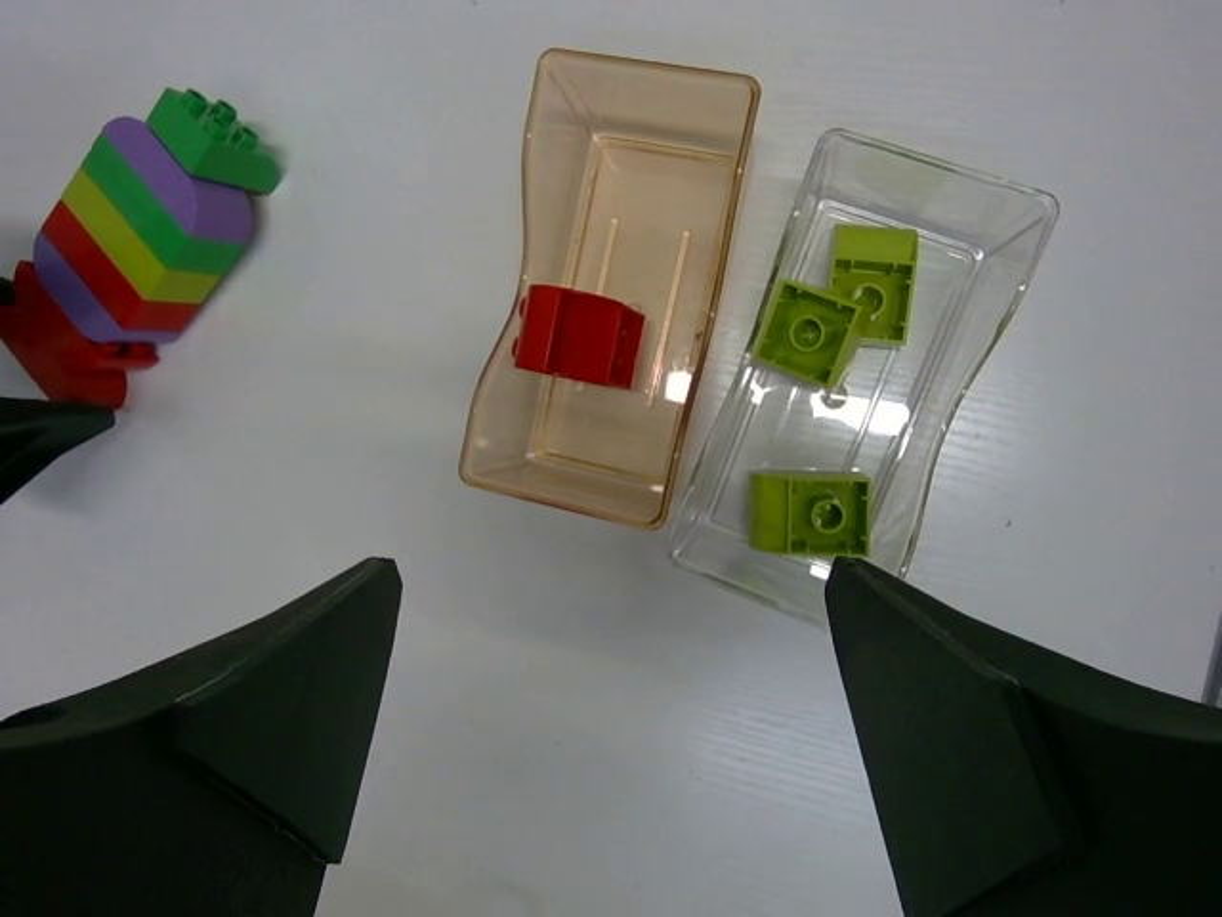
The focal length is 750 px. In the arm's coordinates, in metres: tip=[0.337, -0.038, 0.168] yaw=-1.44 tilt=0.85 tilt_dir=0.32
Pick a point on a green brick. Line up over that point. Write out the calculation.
Green brick: at (812, 514)
Where the gripper would land: (699, 505)
Error right in the image ≈ 0.047 m
Error up in the image ≈ -0.001 m
Image right, in the arm's axes = (cos(yaw), sin(yaw)) = (cos(-1.44), sin(-1.44)) = (0.130, -0.991)
Image up, in the arm's axes = (-sin(yaw), cos(yaw)) = (0.991, 0.130)
Move = error right × image right + error up × image up = 0.047 × (0.130, -0.991) + (-0.001) × (0.991, 0.130) = (0.005, -0.047) m
Target = tip + move = (0.337, -0.038) + (0.005, -0.047) = (0.342, -0.085) m
Length of the move = √(0.005² + (-0.047)²) = 0.047 m
Lined up before moving (within 0.02 m)? 0.047 ≥ 0.02, so no
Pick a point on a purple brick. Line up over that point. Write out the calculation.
Purple brick: at (214, 211)
Where the gripper would land: (699, 505)
Error right in the image ≈ -0.209 m
Error up in the image ≈ 0.129 m
Image right, in the arm's axes = (cos(yaw), sin(yaw)) = (cos(-1.44), sin(-1.44)) = (0.130, -0.991)
Image up, in the arm's axes = (-sin(yaw), cos(yaw)) = (0.991, 0.130)
Move = error right × image right + error up × image up = -0.209 × (0.130, -0.991) + 0.129 × (0.991, 0.130) = (0.101, 0.224) m
Target = tip + move = (0.337, -0.038) + (0.101, 0.224) = (0.438, 0.186) m
Length of the move = √(0.101² + 0.224²) = 0.246 m
Lined up before moving (within 0.02 m)? 0.246 ≥ 0.02, so no
